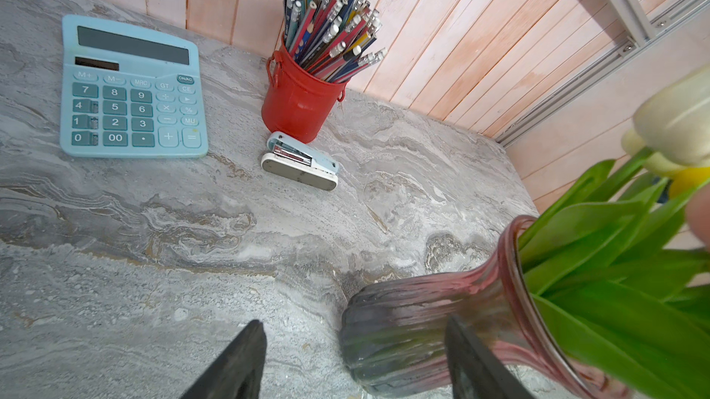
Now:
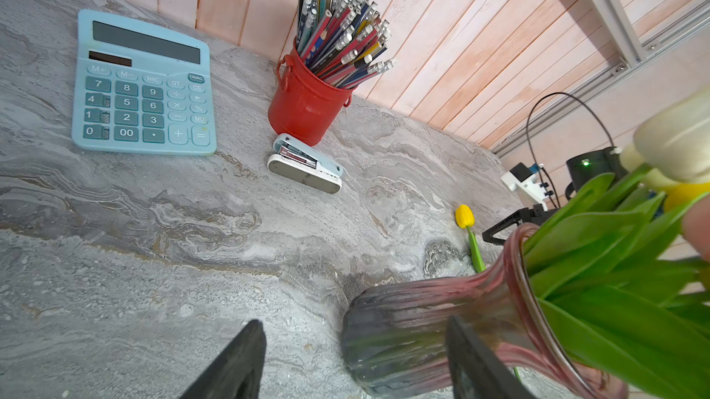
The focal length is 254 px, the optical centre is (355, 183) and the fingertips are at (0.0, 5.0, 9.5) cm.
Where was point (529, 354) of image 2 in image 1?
[525, 352]
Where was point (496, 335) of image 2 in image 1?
[492, 333]
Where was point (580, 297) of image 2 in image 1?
[578, 293]
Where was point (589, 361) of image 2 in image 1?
[587, 361]
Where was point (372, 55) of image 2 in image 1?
[361, 46]
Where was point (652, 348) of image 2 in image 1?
[654, 348]
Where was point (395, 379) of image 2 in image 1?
[396, 377]
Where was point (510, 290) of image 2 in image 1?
[504, 287]
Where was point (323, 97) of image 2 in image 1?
[314, 93]
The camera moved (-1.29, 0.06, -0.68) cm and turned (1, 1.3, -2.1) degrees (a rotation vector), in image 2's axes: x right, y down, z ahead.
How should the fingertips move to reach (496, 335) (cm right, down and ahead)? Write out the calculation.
Match in image 1: (492, 333)
Lens distortion: small
Corrected for the turn = (492, 333) rotated by (-1, -1.3, 2.1) degrees = (480, 342)
Disparity in x = 480 - 496 = -16 px
Pixels from centre = 480 - 355 = 125 px
Depth = (focal length * move right - pixels from centre * move ahead) / disparity = (254 * (-1.29) - 125 * (-0.68)) / (-16) = (-327.66 - (-85)) / (-16) = -242.66 / (-16) = 15.2 cm
Right of the camera ≈ 8.4 cm
Down from the camera ≈ 8.5 cm
From the fingertips = (right, down, depth) - fingertips = (8.4, 8.5, 15.2) - (0.0, 5.0, 9.5) = (8.4, 3.5, 5.7) cm
Between the fingers? no
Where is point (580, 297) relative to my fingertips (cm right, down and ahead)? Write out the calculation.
Match in image 1: (578, 293)
Lens distortion: small
Corrected for the turn = (578, 293) rotated by (-1, -1.3, 2.1) degrees = (566, 304)
Disparity in x = 566 - 580 = -14 px
Pixels from centre = 566 - 355 = 211 px
Depth = (focal length * move right - pixels from centre * move ahead) / disparity = (254 * (-1.29) - 211 * (-0.68)) / (-14) = (-327.66 - (-143.48)) / (-14) = -184.18 / (-14) = 13.2 cm
Right of the camera ≈ 11.7 cm
Down from the camera ≈ 5.5 cm
From the fingertips = (right, down, depth) - fingertips = (11.7, 5.5, 13.2) - (0.0, 5.0, 9.5) = (11.7, 0.5, 3.7) cm
Between the fingers? no
